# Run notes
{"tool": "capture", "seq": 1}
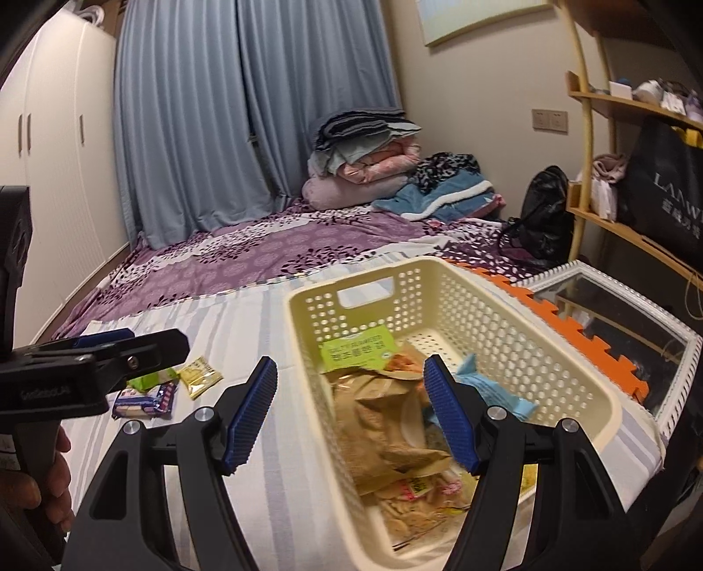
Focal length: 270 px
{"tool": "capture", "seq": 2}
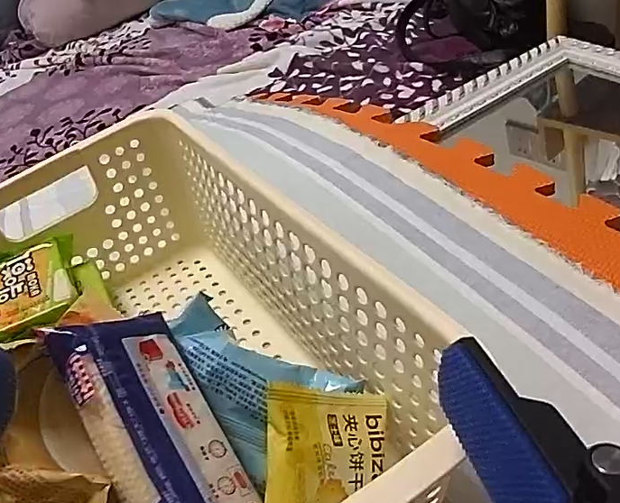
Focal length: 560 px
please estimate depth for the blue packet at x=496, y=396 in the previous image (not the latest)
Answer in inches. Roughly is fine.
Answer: Approximately 7 inches
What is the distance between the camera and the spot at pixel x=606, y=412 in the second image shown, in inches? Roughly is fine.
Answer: Approximately 9 inches
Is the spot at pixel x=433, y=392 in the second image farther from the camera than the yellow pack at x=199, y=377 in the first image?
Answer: No
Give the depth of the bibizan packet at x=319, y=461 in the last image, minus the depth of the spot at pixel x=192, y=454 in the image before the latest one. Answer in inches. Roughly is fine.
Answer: 5 inches
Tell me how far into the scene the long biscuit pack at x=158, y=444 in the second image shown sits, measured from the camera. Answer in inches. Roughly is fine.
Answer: Approximately 7 inches
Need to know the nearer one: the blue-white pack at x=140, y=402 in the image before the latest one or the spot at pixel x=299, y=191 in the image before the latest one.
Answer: The blue-white pack at x=140, y=402 in the image before the latest one
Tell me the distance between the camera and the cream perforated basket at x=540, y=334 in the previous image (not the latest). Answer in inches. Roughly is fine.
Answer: Approximately 7 inches
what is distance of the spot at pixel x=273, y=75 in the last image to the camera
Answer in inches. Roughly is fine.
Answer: Approximately 34 inches
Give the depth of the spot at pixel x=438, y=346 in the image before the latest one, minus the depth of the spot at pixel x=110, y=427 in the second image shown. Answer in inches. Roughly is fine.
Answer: 6 inches
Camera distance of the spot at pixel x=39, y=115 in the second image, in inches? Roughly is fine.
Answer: Approximately 37 inches
